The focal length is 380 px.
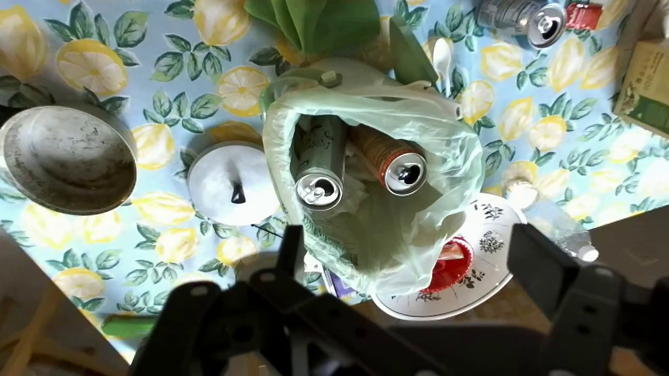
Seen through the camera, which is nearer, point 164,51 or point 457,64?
point 164,51

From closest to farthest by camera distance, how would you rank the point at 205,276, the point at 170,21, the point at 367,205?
1. the point at 170,21
2. the point at 367,205
3. the point at 205,276

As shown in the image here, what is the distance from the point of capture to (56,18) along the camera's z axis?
470 mm

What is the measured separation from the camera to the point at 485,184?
0.751 metres

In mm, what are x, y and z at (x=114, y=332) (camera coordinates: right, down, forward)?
(-422, 268, 726)

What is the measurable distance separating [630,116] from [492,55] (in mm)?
301

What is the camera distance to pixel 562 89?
2.205ft

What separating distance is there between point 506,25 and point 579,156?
0.390 metres

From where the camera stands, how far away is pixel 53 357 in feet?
4.289

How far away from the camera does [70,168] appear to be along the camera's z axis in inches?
22.26

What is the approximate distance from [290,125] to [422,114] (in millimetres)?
131

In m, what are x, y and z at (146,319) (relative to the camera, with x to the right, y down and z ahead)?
(-0.366, 0.247, 0.737)

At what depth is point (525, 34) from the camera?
1.597ft

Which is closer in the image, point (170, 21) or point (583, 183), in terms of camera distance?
point (170, 21)

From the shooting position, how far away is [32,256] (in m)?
0.631

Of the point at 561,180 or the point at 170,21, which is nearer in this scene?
the point at 170,21

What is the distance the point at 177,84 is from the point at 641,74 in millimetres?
753

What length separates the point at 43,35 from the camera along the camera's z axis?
0.477 m

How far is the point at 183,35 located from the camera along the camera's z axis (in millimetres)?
508

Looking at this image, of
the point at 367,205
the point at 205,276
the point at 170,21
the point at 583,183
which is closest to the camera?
the point at 170,21

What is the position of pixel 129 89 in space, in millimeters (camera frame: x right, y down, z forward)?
(-286, -140, 528)

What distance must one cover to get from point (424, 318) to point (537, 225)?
295 mm

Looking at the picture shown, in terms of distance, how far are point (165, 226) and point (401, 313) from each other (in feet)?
1.583
